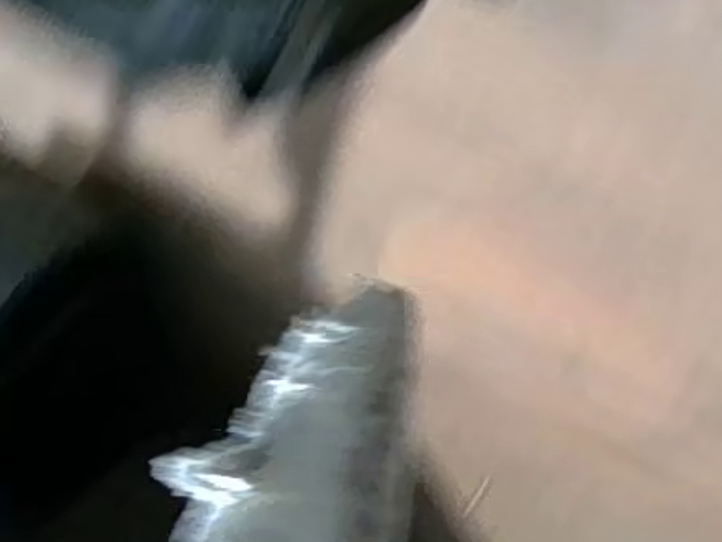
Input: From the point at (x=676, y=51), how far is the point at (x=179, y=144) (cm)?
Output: 26.9 centimetres
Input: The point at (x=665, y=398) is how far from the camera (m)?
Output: 0.457 metres
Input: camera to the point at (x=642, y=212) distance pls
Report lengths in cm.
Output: 41.0 centimetres
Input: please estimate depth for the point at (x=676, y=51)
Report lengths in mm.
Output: 366 millimetres
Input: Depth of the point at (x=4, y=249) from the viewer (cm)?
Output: 51.8 centimetres
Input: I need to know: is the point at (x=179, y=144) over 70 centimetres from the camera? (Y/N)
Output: N
